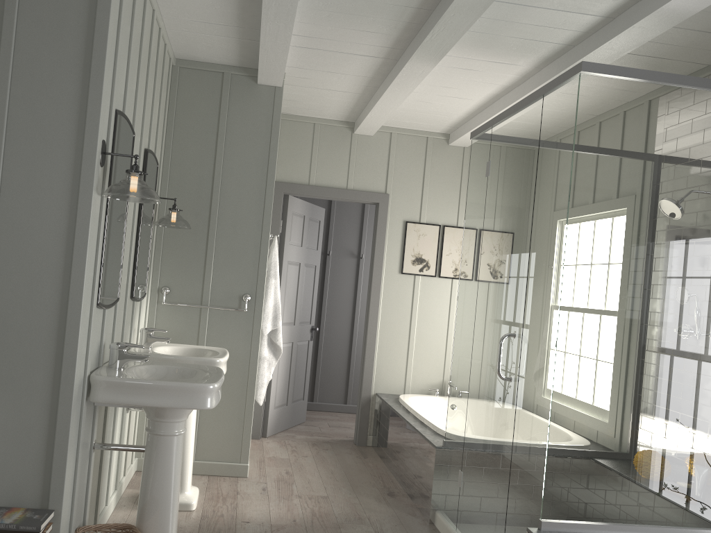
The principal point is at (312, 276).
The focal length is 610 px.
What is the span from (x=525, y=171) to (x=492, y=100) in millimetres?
1677

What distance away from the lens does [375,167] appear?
5.33 metres

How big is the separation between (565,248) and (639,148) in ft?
1.72

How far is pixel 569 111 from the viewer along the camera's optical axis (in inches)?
101

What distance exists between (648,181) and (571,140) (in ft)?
1.18

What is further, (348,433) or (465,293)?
(348,433)

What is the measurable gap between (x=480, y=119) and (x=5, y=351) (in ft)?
12.1

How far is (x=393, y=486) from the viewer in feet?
14.0

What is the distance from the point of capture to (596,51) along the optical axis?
316cm

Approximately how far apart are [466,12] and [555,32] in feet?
2.14

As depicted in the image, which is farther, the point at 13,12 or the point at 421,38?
the point at 421,38

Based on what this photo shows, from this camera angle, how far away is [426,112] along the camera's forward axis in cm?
481

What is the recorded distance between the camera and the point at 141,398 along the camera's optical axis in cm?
254

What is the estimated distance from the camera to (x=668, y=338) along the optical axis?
2535 mm

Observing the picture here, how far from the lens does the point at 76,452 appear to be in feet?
8.24

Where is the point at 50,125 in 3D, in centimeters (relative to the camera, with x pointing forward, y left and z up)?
(236, 101, 58)

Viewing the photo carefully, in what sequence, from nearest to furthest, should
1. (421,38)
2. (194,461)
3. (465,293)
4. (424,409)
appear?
(421,38)
(465,293)
(194,461)
(424,409)

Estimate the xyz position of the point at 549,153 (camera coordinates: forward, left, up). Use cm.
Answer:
(269, -104, 54)

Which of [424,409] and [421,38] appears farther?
[424,409]

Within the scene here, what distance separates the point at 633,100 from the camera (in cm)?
252

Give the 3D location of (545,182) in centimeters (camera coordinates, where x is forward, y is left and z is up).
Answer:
(271, -103, 41)

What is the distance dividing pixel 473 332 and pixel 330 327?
331cm

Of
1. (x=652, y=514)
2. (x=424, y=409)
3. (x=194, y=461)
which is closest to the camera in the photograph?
(x=652, y=514)
